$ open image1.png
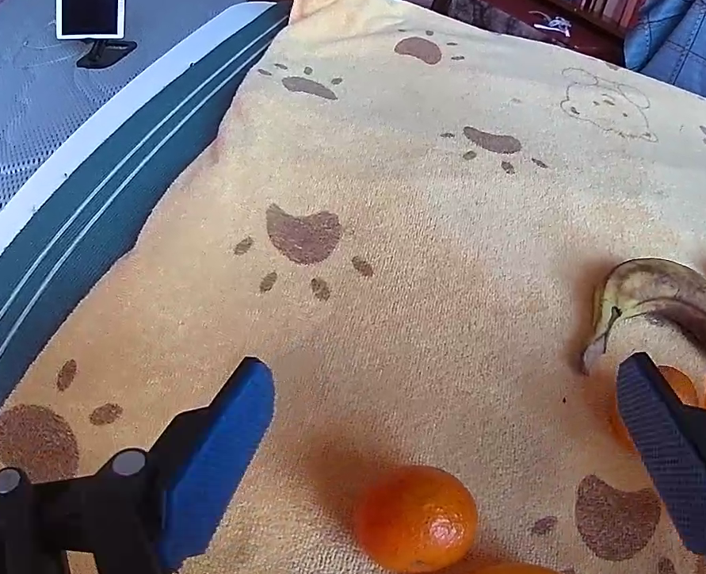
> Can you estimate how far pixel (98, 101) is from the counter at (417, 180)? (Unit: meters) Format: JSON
{"estimate_m": 0.949}
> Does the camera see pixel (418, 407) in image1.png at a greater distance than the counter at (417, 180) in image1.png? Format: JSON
{"estimate": false}
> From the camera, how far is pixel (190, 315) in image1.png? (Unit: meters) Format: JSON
{"estimate_m": 0.210}
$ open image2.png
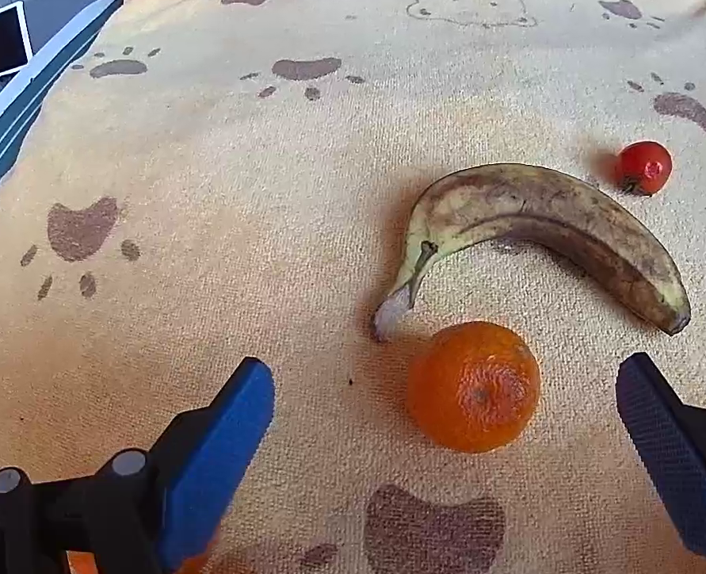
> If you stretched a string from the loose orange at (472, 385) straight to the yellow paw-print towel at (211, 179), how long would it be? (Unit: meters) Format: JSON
{"estimate_m": 0.156}
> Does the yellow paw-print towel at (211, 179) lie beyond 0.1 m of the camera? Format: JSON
{"estimate": true}
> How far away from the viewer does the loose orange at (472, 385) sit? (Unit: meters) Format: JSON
{"estimate_m": 0.129}
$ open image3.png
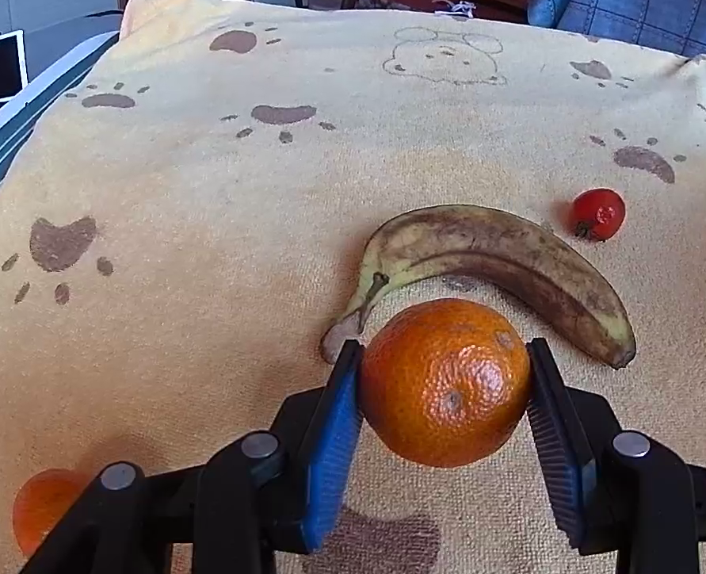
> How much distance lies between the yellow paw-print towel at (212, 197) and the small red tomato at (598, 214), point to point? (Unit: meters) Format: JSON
{"estimate_m": 0.194}
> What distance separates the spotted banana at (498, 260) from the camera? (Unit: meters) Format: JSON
{"estimate_m": 0.193}
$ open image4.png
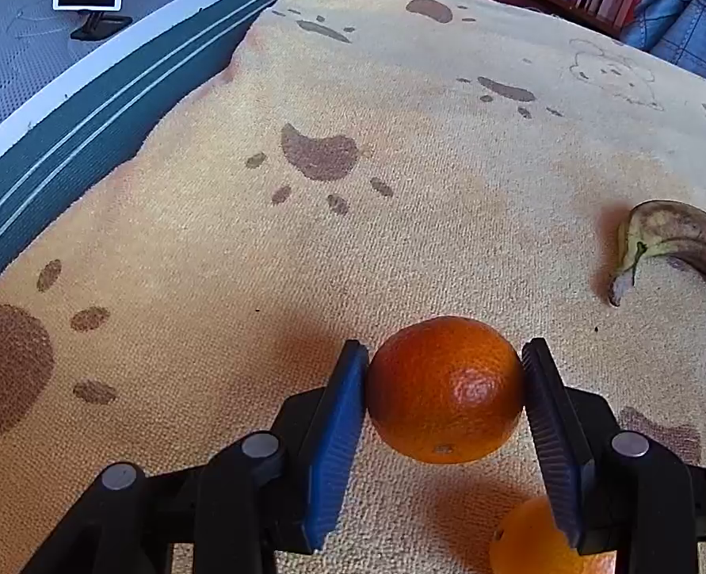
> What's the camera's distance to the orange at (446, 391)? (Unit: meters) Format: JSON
{"estimate_m": 0.102}
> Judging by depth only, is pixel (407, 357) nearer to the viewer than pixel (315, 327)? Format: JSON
{"estimate": true}
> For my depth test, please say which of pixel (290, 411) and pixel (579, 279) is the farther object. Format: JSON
{"estimate": "pixel (579, 279)"}
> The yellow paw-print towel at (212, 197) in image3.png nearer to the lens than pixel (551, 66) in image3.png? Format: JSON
{"estimate": true}
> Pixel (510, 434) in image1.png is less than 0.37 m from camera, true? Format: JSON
{"estimate": true}
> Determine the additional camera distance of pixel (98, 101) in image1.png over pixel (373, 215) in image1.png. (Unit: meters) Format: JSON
{"estimate_m": 0.661}
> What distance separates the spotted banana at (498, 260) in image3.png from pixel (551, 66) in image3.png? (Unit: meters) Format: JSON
{"estimate_m": 0.284}
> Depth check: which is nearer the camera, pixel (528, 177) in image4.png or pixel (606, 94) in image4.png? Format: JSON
{"estimate": "pixel (528, 177) in image4.png"}
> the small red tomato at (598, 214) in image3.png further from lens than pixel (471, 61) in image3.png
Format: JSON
{"estimate": false}
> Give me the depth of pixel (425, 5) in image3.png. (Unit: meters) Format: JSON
{"estimate_m": 1.307}
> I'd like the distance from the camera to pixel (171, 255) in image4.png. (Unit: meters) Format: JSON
{"estimate_m": 0.175}
